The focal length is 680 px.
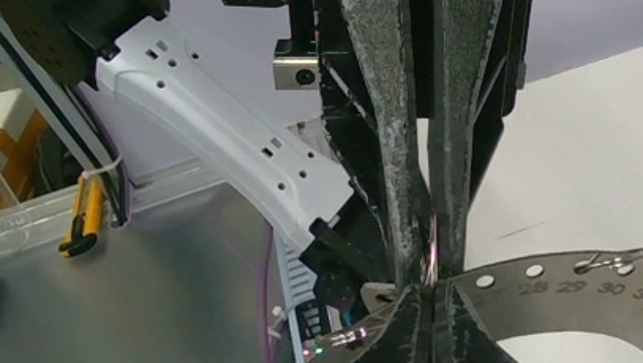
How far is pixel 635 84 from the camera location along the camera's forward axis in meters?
0.727

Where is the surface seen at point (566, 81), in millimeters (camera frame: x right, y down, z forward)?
(285, -118, 764)

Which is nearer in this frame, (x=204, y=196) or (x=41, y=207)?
(x=204, y=196)

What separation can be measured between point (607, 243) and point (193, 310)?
15.69 inches

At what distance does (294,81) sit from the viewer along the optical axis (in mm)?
223

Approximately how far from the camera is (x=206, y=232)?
759 mm

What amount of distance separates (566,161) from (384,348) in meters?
0.624

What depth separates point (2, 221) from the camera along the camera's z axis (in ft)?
2.848

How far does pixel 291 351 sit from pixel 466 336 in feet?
1.725

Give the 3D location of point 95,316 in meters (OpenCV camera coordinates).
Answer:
(-0.219, 0.135, 0.718)

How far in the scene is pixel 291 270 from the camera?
0.682 metres

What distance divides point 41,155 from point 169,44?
3.034 ft

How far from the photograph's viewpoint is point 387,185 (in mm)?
159

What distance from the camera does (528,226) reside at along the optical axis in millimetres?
631

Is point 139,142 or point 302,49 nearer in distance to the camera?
point 302,49

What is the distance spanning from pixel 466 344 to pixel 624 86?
0.720 meters

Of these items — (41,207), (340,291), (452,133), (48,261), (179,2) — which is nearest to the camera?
(452,133)

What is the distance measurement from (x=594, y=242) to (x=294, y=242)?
0.278 meters

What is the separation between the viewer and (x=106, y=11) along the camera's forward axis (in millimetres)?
482

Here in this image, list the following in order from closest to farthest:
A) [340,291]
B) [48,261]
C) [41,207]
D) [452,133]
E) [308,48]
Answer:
1. [452,133]
2. [308,48]
3. [340,291]
4. [48,261]
5. [41,207]

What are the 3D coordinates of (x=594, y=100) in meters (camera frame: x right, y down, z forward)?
(0.307, -0.092, 0.730)

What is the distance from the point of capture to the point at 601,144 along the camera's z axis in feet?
2.225

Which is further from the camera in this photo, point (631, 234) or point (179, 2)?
point (179, 2)
